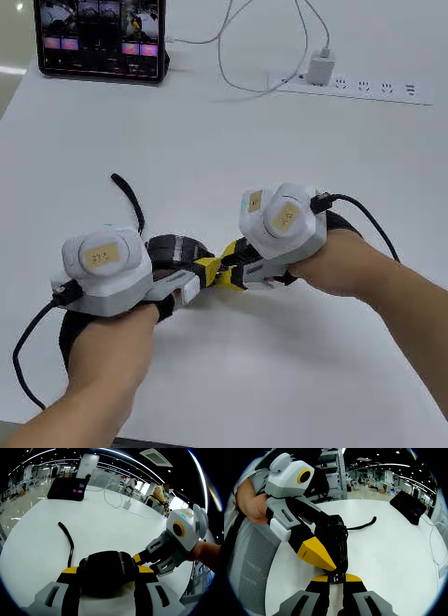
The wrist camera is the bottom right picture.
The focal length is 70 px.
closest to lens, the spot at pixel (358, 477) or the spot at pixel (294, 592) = spot at pixel (294, 592)
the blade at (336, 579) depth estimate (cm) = 11.2
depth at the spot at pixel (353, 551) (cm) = 16.7
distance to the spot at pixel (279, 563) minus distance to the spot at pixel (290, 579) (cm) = 3.1
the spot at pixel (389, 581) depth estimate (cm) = 10.3
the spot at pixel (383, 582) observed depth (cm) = 10.5
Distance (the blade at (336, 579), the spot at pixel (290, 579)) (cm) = 11.1
